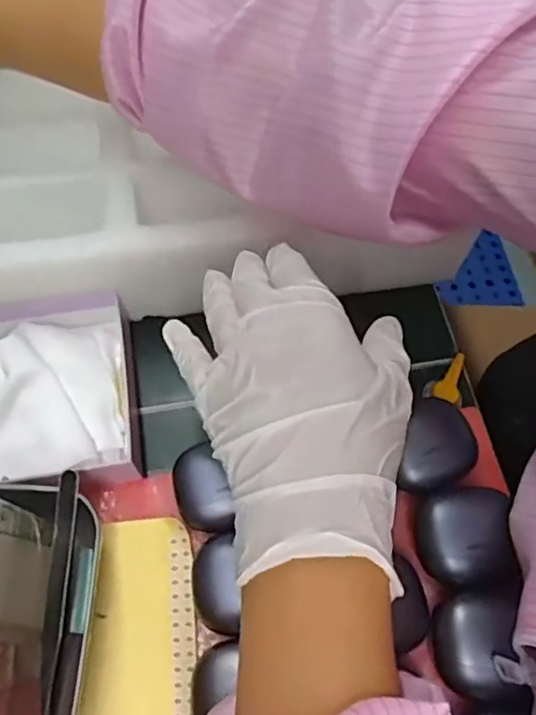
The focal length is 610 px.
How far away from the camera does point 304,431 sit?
22.0 centimetres

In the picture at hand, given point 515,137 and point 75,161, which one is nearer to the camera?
point 515,137

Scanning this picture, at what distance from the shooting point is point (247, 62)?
27.4 centimetres

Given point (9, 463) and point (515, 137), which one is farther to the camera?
point (9, 463)

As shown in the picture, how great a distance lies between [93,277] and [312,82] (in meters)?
0.174

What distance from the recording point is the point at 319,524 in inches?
7.92

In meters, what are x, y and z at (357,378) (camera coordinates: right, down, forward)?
(0.034, 0.008, 0.235)

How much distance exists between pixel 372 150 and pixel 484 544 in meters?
0.207

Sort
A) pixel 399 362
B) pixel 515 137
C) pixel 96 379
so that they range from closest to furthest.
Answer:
pixel 515 137 < pixel 399 362 < pixel 96 379

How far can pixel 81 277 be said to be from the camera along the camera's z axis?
360 millimetres

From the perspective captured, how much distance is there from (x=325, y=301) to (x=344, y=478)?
0.079 meters

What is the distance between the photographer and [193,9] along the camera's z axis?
0.914ft

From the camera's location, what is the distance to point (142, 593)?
1.072 ft

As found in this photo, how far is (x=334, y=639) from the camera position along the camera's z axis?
7.46 inches

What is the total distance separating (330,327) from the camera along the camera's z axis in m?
0.248

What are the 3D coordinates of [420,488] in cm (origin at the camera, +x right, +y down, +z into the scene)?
(8.4, 7.3, 34.1)

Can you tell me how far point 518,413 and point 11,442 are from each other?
1.448 feet

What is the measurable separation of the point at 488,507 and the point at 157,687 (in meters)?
0.196

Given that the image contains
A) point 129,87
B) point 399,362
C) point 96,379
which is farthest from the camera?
point 96,379

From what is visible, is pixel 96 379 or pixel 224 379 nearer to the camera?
pixel 224 379

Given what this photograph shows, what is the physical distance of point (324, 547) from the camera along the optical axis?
193 mm

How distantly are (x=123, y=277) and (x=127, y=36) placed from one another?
13.3 centimetres

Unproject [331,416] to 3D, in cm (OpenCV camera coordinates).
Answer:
(2.2, 2.2, 22.1)
